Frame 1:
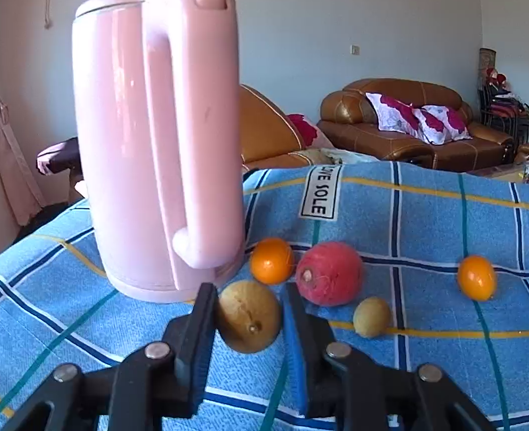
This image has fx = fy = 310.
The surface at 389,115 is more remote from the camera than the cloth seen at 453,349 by 196.0 centimeters.
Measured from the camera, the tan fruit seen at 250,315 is 10.2 centimeters away.
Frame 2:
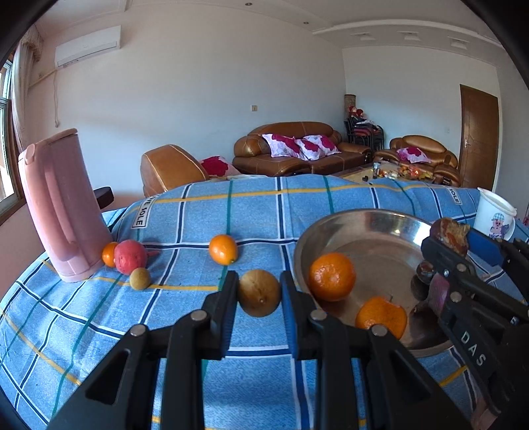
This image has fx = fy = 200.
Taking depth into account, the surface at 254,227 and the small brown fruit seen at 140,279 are 17.4 centimeters apart.
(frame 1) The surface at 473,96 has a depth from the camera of 326.7 centimeters.
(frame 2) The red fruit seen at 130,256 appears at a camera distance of 22.6 centimeters.
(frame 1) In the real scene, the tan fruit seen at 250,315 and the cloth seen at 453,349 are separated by 17.1 centimeters, point to point.
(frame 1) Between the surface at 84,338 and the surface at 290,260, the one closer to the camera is the surface at 84,338.
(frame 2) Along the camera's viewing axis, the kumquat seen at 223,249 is 24.3 centimeters out.
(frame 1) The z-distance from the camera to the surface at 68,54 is 159.4 centimeters.
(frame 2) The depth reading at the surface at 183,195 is 32.0 centimeters.
